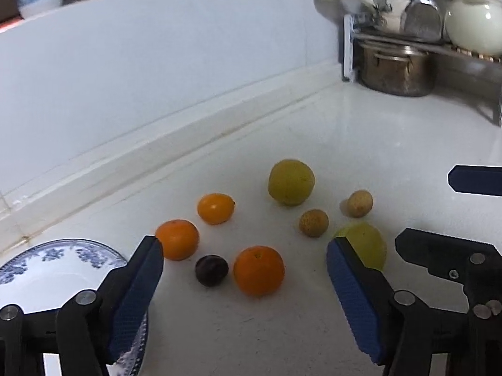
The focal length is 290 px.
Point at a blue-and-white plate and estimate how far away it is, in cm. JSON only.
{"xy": [40, 280], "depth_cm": 22.9}
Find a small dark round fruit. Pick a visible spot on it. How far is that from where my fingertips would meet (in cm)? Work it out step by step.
Where the fingertips would meet: pixel (244, 239), depth: about 13.1 cm
Small dark round fruit: pixel (212, 268), depth: about 22.6 cm
Forward = object depth - fingertip depth = 22.6 - 13.1 = 9.5 cm
Right of the fingertips: about -2.6 cm
Down from the fingertips: about 5.0 cm
Straight-line distance = sqrt(forward^2 + right^2 + down^2) = sqrt(9.5^2 + (-2.6)^2 + 5.0^2) = 11.0 cm
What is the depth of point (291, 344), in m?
0.181
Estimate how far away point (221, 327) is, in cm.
19.9
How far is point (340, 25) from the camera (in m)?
0.593
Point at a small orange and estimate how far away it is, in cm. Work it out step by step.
Pixel: (257, 268)
Edges: (234, 279), (283, 262)
Size in the image = sqrt((283 - 234)^2 + (279 - 262)^2) = 52 px
True size: about 4.0 cm
Depth = focal length * true size / size in the image = 290 * 4.0 / 52 = 22.3 cm
